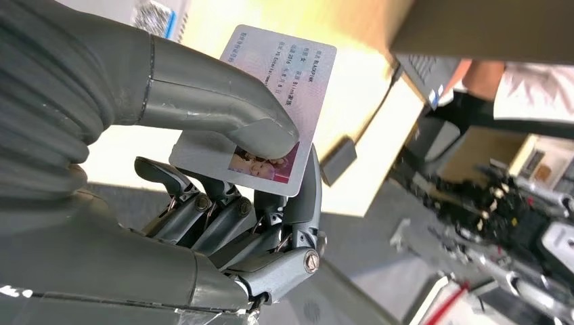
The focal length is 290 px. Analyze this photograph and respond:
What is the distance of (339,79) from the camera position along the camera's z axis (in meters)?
0.391

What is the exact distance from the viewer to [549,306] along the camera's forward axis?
1.457 metres

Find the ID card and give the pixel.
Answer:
(306, 101)

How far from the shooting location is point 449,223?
6.291 ft
